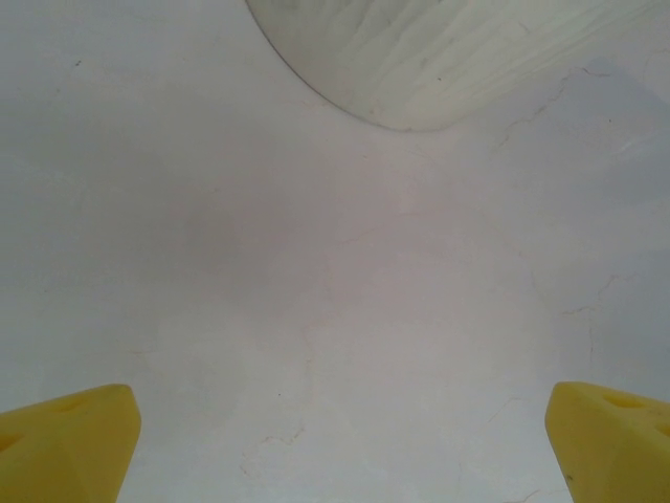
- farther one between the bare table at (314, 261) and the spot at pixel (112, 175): the bare table at (314, 261)
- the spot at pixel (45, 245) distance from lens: 18.1 cm
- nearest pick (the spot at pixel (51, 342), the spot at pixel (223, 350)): the spot at pixel (51, 342)
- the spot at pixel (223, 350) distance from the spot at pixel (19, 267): 9.6 cm
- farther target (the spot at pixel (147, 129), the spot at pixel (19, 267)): the spot at pixel (147, 129)
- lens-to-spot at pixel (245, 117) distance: 23.5 cm
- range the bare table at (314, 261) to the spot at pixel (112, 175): 11.2 cm
